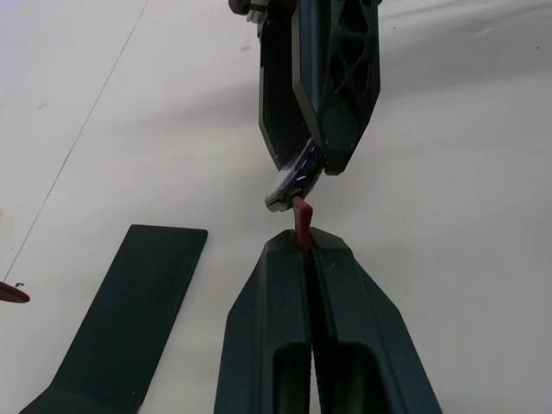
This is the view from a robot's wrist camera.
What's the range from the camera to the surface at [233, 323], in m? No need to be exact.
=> From where the picture was taken, the surface at [233, 323] is about 0.06 metres away.
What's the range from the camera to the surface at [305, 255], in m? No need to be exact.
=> From where the picture was taken, the surface at [305, 255] is about 0.08 metres away.
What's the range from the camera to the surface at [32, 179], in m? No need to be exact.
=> From where the picture was taken, the surface at [32, 179] is about 0.29 metres away.
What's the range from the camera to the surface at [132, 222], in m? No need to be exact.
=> From where the picture was taken, the surface at [132, 222] is about 0.23 metres away.
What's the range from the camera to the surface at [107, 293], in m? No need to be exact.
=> From where the picture was taken, the surface at [107, 293] is about 0.20 metres away.
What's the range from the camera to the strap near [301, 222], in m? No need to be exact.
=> From where the picture was taken, the strap near [301, 222] is about 0.08 metres away.
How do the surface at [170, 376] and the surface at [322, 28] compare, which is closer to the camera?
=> Of the surface at [170, 376] and the surface at [322, 28], the camera is closer to the surface at [322, 28].
